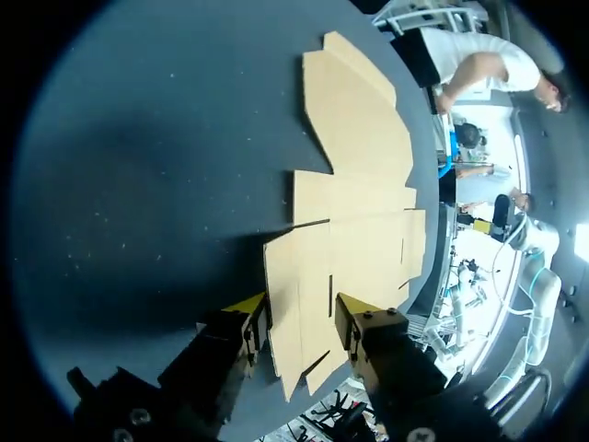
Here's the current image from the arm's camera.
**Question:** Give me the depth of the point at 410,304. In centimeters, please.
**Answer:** 42.2 centimeters

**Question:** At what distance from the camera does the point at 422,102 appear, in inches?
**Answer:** 18.3 inches

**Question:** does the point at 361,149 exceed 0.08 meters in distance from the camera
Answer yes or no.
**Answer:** yes

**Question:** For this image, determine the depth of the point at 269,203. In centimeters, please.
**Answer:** 12.0 centimeters

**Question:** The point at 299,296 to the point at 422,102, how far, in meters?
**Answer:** 0.711 meters

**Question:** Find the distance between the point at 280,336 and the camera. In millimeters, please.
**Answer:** 123 millimeters

